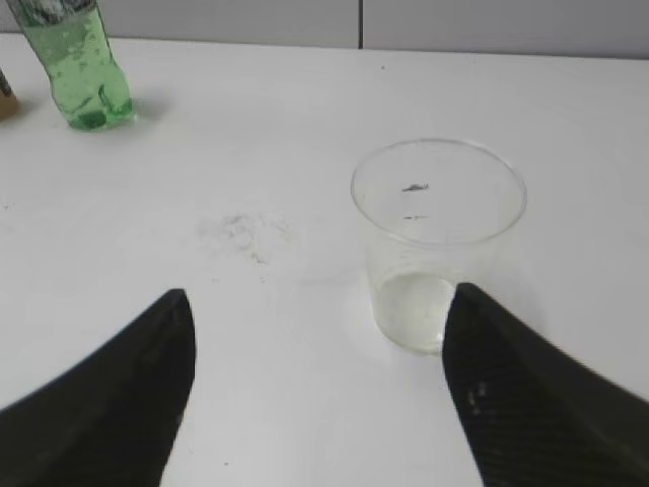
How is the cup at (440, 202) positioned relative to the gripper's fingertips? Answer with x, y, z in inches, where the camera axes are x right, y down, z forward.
2.5, -1.5, 5.9
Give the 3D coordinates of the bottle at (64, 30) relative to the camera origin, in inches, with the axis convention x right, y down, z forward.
-7.7, -5.7, 14.7
